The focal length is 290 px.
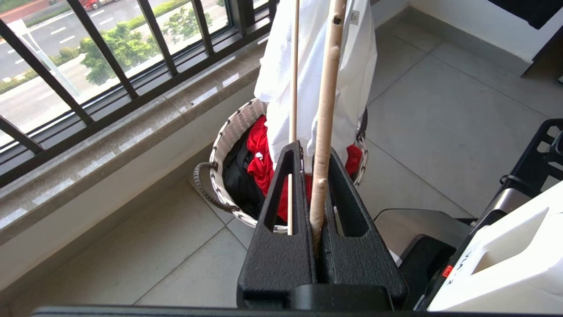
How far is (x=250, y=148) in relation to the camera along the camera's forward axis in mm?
699

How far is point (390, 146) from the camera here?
1.066 m

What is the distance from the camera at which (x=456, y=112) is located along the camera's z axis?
1150mm

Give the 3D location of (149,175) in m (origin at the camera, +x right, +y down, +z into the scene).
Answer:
(-0.403, 0.041, 0.879)

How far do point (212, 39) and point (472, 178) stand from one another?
1.004m

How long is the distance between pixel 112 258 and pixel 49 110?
0.454 meters

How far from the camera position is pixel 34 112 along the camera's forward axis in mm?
698

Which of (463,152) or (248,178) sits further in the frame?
(463,152)

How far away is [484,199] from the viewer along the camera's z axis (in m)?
0.964

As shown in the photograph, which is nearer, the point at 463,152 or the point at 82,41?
the point at 82,41

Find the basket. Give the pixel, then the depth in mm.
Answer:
(224,145), 710 mm

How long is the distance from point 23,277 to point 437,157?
134.7 centimetres

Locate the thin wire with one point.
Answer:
(294,66)

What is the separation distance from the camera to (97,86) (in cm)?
76.0

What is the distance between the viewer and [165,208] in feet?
3.102

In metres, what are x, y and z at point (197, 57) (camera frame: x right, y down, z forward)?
(-0.259, -0.320, 0.883)

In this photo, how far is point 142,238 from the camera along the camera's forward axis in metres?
0.897

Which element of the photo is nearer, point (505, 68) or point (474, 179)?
point (474, 179)

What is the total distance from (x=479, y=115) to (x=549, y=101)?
33.9 centimetres
